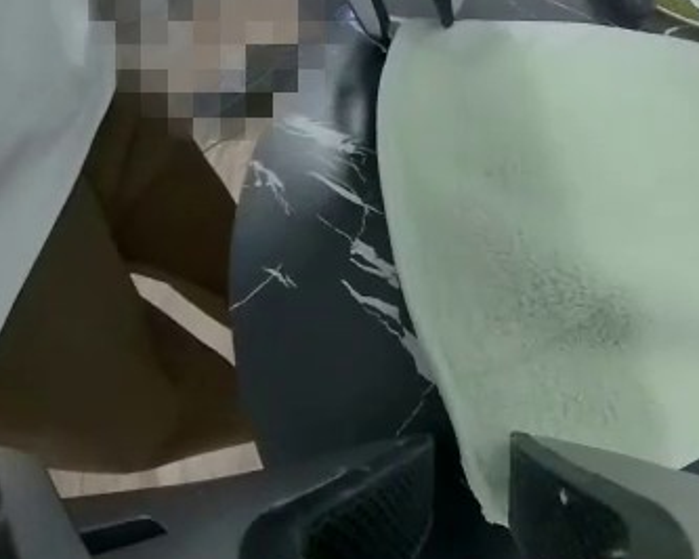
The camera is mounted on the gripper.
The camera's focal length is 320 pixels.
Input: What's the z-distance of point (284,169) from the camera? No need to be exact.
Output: about 0.18 meters
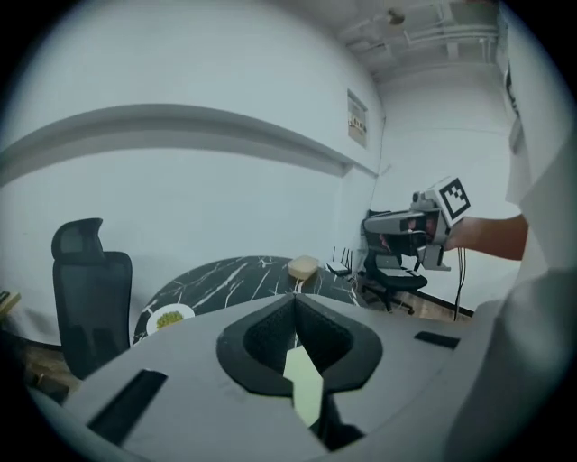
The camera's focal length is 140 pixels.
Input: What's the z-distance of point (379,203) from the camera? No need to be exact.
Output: about 1.55 meters
